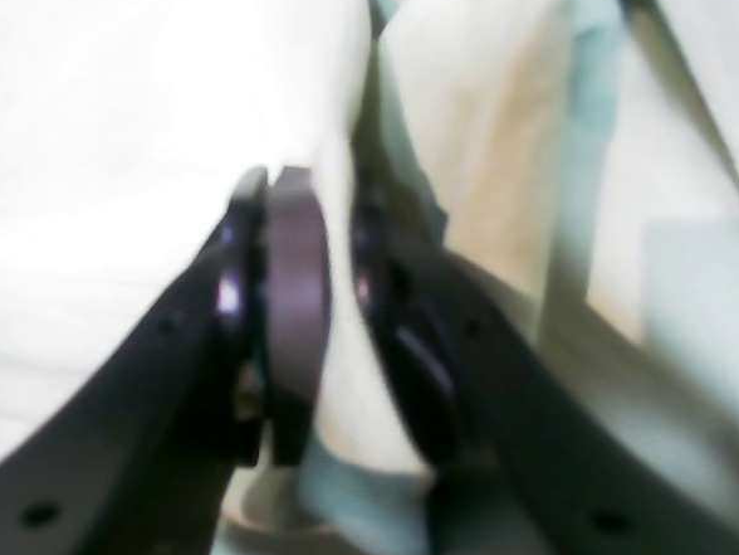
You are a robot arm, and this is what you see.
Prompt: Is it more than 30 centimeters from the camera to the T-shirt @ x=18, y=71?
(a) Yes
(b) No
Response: b

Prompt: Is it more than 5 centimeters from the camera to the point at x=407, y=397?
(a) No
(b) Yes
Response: b

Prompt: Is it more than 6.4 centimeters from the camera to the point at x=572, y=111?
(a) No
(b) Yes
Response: b

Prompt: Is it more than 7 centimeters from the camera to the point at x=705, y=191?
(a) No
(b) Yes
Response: b

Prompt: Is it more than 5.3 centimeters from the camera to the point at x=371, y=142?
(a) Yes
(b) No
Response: a

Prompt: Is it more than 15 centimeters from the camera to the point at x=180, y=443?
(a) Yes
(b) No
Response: b

